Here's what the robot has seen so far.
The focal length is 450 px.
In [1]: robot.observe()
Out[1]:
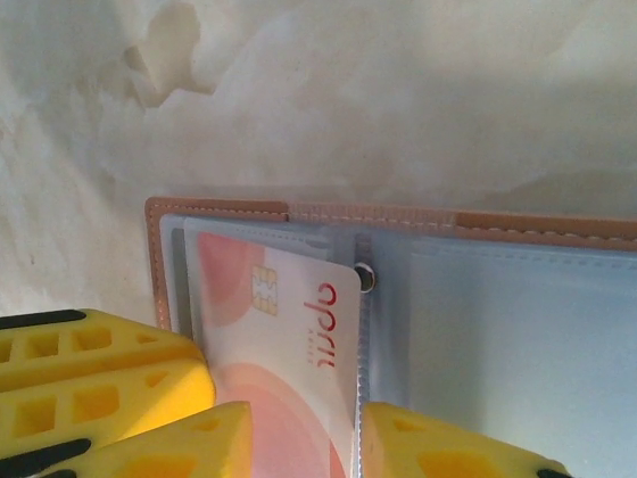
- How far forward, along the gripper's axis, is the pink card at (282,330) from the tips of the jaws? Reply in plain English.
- Along the tool axis, the pink card at (282,330) sits beyond the tool tip by 2.1 cm.
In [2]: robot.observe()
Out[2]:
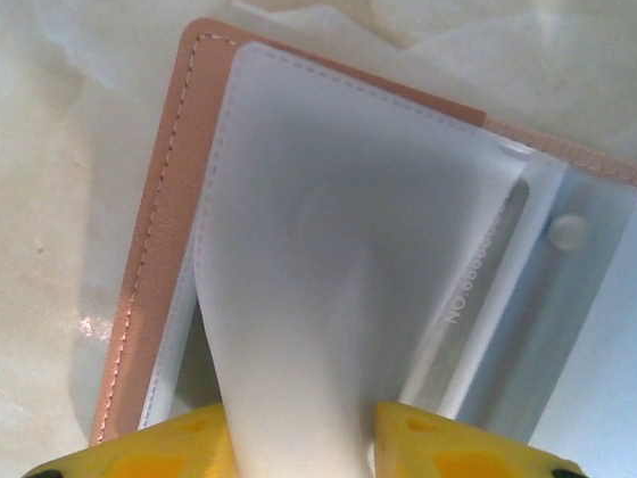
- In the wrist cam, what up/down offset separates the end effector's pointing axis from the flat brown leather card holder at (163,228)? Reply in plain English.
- The vertical component of the flat brown leather card holder at (163,228)'s offset from the gripper axis, in the wrist image, is 3.7 cm up.
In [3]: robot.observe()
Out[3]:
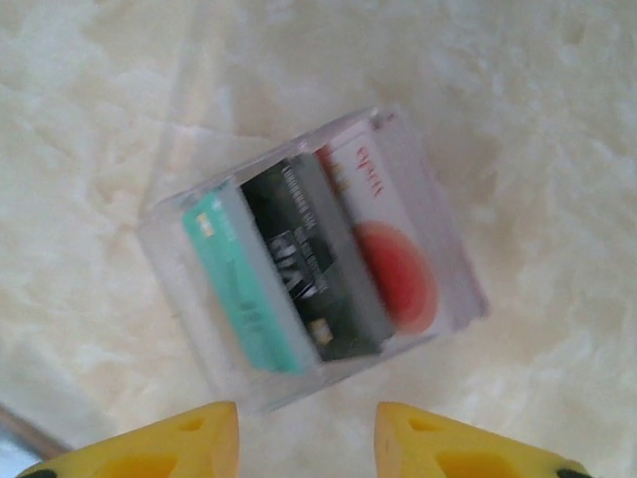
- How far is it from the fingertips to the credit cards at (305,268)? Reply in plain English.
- Measured at the fingertips, my distance to the credit cards at (305,268) is 10.6 cm.
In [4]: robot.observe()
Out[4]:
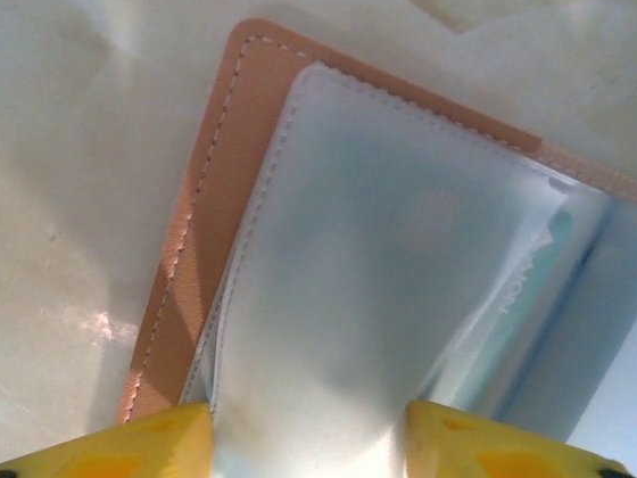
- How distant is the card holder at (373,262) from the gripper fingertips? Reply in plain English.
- The card holder at (373,262) sits 3.8 cm from the gripper's fingertips.
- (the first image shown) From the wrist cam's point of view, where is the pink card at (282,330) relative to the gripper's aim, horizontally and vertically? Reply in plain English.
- Aiming the tool tip at the pink card at (282,330) without moving forward requires 0.6 cm left and 0.9 cm up.
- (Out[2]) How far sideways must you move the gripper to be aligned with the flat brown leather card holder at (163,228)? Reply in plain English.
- Measured sideways from the fingers, the position of the flat brown leather card holder at (163,228) is 3.0 cm left.
